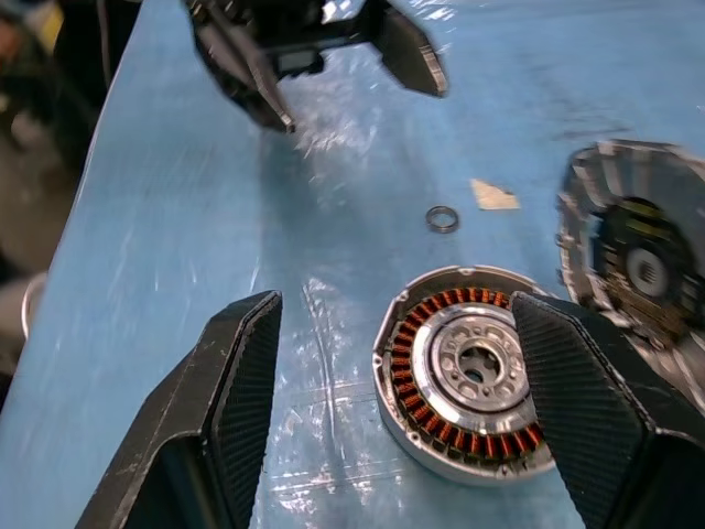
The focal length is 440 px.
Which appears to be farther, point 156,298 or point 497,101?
point 497,101

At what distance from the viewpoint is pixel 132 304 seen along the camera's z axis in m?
0.242

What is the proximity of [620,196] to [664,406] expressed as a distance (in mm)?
105

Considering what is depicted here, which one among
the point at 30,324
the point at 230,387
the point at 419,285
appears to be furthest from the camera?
the point at 30,324

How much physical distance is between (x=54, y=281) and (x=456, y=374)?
0.233 m

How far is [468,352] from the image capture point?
19.4 cm

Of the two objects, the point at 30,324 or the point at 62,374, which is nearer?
the point at 62,374

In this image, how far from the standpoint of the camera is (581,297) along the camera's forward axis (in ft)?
0.598

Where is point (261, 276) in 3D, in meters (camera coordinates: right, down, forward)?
(-0.049, 0.005, 0.250)

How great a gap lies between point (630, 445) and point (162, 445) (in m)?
0.066

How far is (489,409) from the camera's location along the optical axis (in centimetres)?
17.5

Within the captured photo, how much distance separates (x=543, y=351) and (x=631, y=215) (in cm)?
8.3

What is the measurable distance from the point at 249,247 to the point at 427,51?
0.145 metres

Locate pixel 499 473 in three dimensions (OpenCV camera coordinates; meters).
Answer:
(0.057, 0.077, 0.163)

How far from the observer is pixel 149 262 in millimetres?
258

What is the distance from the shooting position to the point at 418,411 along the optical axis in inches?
7.04

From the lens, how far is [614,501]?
0.217 feet

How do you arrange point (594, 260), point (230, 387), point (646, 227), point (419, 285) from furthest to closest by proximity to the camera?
point (419, 285) > point (594, 260) > point (646, 227) > point (230, 387)

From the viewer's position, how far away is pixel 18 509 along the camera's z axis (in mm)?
187

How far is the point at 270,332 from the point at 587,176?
0.130 meters

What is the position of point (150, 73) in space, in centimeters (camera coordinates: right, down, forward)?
(-17.3, -17.0, 37.7)

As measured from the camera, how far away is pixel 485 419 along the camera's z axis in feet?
0.571
